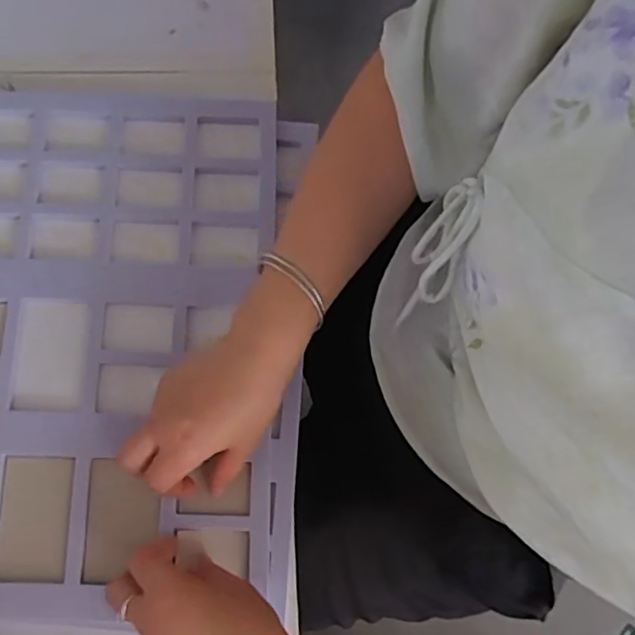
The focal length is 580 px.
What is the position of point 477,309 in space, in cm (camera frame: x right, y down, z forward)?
(7.6, -0.2, 29.3)

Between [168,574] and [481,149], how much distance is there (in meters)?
0.320

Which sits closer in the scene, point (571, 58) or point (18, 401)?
point (571, 58)

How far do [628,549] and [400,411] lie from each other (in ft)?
0.747

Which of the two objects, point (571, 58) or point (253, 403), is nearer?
point (571, 58)

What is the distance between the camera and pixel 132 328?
1.473ft

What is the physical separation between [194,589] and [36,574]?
0.141 metres

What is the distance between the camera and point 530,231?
9.59 inches

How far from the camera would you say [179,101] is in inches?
20.37

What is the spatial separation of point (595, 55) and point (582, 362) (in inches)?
4.22

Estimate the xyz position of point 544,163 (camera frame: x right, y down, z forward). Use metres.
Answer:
(0.087, -0.059, 0.245)

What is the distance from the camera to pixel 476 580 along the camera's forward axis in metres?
0.473

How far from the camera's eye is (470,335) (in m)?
0.322

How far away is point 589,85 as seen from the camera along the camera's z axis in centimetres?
21.6

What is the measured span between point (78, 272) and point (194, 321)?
0.100 m

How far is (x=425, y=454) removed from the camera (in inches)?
17.32

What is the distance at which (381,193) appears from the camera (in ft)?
1.282

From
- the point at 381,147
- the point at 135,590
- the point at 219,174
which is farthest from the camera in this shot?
the point at 219,174

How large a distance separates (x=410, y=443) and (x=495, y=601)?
6.52 inches

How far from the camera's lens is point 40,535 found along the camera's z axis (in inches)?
15.28

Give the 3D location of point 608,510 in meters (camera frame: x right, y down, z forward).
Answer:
(0.111, 0.076, 0.231)

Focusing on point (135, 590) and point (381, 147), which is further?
point (381, 147)

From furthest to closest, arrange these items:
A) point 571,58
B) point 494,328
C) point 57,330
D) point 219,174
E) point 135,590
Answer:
1. point 219,174
2. point 57,330
3. point 135,590
4. point 494,328
5. point 571,58
